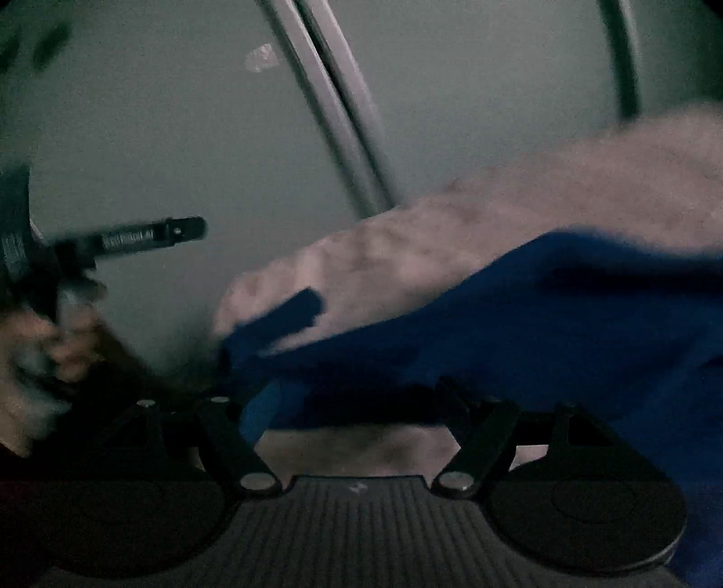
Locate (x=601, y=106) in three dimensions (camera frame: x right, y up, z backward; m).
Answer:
(0.601, 0.525, -0.601)

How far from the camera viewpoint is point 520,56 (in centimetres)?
52.0

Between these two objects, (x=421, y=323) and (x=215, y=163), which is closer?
(x=421, y=323)

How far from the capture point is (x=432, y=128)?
0.606 meters

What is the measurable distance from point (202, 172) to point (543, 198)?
1.827 ft

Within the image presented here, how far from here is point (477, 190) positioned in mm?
301

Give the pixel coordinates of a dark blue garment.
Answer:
[520, 326]

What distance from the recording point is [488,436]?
0.075 meters

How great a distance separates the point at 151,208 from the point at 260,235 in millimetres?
234

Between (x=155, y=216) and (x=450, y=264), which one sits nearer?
(x=450, y=264)

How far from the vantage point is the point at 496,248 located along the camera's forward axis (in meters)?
0.241

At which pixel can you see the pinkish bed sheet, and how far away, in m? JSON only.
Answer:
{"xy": [452, 240], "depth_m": 0.265}

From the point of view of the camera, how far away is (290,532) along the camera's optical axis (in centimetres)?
4.4

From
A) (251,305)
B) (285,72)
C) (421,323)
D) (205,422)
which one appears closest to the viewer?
(205,422)

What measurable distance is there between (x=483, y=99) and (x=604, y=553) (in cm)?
75.5

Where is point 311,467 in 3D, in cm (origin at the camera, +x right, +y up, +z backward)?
(-3.2, -8.8, -17.7)

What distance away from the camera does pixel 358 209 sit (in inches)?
26.16

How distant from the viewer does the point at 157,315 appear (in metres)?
0.681

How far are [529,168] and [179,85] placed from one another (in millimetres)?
565
